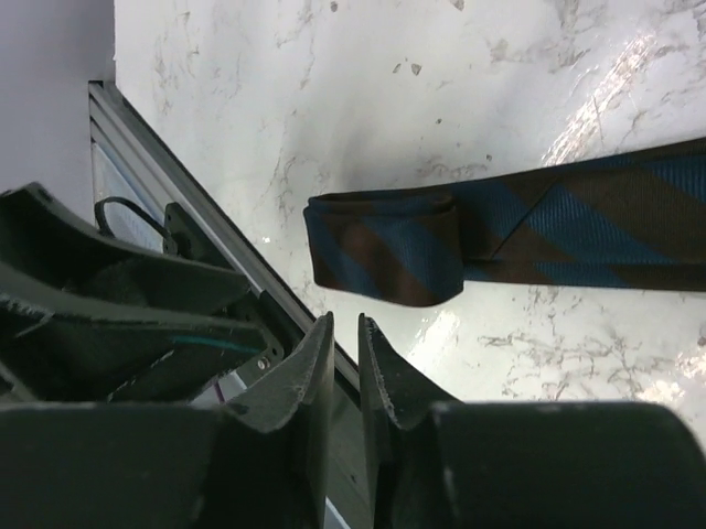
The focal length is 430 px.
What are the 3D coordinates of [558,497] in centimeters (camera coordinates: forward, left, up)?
(3.0, -1.4, -1.6)

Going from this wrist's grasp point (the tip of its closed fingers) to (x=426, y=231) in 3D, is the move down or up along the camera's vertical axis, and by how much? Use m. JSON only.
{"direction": "up", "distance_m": 0.034}

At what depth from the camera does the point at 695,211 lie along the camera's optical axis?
13.6cm

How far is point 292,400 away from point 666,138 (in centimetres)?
15.2

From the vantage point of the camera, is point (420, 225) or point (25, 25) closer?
point (420, 225)

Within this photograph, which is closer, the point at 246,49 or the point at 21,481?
the point at 21,481

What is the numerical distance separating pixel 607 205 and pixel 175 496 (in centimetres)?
16.6

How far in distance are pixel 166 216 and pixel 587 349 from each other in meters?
0.387

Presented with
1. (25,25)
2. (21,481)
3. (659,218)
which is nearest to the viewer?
(21,481)

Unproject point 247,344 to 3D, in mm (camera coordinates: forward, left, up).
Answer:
(192, 46, -35)

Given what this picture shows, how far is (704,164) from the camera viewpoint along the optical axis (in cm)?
13.3

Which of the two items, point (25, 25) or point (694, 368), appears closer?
point (694, 368)

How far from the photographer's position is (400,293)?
18.6cm

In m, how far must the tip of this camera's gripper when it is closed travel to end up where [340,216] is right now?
0.069

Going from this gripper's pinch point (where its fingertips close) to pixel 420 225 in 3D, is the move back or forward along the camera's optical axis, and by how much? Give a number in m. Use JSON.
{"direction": "forward", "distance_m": 0.024}

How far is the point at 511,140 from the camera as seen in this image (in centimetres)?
18.3

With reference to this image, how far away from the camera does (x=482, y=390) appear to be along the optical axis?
0.755 feet

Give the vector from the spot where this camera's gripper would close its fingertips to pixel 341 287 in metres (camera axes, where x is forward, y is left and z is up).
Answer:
(0.069, 0.003, 0.010)

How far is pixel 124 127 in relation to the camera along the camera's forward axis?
0.469 metres

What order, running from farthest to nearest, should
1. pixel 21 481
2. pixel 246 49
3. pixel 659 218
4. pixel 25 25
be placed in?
1. pixel 25 25
2. pixel 246 49
3. pixel 659 218
4. pixel 21 481

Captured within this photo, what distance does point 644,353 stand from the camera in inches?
6.66

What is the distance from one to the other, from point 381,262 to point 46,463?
0.533ft

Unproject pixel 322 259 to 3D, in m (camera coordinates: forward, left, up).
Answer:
(0.223, 0.015, 0.003)

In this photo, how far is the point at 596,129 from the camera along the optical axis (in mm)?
159

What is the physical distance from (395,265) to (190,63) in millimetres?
269

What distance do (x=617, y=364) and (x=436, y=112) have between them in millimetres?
136

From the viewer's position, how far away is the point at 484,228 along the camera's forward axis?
0.623 feet
